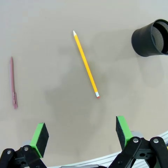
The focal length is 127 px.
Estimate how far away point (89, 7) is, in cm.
29.3
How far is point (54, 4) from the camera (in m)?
0.287
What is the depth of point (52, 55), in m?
0.310
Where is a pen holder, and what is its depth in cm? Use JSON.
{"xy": [155, 37], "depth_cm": 27.8}
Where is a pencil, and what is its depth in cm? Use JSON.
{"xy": [85, 64], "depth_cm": 31.3}
